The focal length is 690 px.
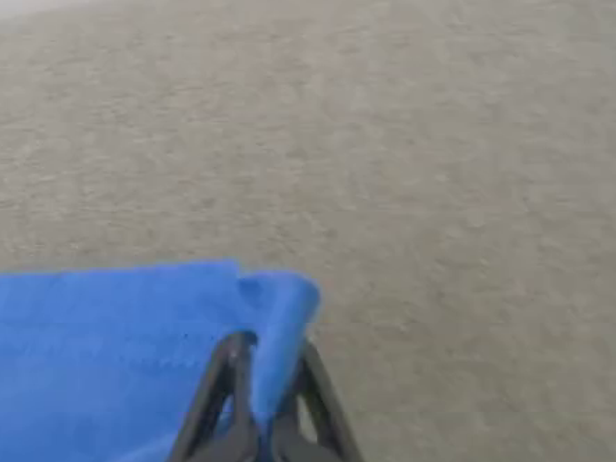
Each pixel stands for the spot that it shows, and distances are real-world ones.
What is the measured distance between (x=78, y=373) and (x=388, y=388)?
0.088 meters

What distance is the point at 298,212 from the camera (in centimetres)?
22.9

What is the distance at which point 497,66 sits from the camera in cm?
26.2

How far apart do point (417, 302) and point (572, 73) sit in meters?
0.113

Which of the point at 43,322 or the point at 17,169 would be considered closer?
the point at 43,322

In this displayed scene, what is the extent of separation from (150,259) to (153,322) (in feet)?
0.105

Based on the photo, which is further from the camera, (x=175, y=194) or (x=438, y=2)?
(x=438, y=2)

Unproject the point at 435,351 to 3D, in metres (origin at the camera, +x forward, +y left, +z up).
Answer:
(0.200, -0.037, -0.035)

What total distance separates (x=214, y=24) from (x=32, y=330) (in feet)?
0.502

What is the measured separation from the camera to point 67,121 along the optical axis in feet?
0.853

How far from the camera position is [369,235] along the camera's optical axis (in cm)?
22.2

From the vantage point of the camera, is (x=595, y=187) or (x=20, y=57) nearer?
(x=595, y=187)

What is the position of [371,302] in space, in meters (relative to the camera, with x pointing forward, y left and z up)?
(0.209, -0.019, -0.022)

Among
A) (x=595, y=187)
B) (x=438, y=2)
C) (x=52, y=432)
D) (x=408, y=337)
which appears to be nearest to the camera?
(x=52, y=432)

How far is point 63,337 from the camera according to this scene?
0.197 metres

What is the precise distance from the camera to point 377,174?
0.236 metres

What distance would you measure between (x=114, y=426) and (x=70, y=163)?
0.358ft

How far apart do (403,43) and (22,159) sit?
151mm

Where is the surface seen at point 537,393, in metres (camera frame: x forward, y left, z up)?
(0.194, -0.064, -0.045)

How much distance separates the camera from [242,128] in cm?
25.0

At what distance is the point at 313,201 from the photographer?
23.1cm

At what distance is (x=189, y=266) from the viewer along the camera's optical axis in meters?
0.203

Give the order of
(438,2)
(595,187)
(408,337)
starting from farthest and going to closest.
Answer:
(438,2) → (595,187) → (408,337)
